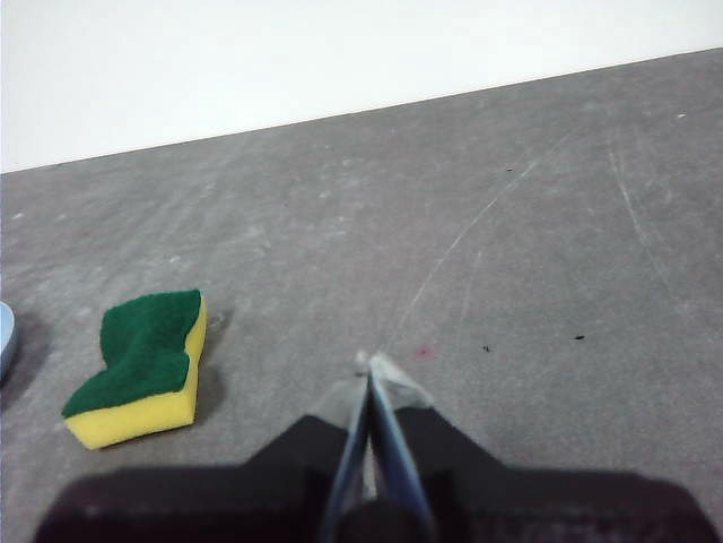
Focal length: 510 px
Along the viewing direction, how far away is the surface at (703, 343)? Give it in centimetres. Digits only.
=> 27.6
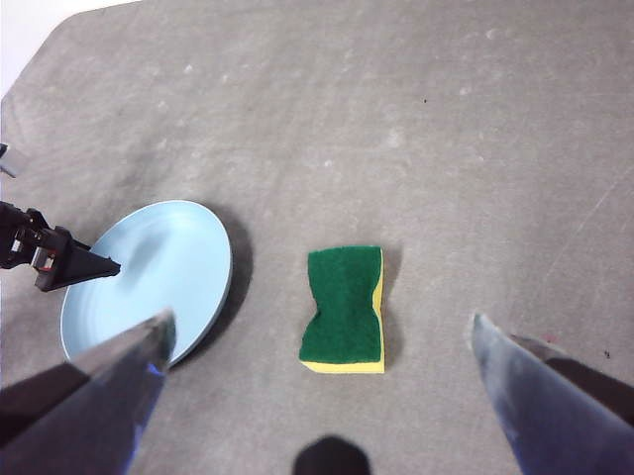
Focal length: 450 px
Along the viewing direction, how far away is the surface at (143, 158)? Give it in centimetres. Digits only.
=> 59.6
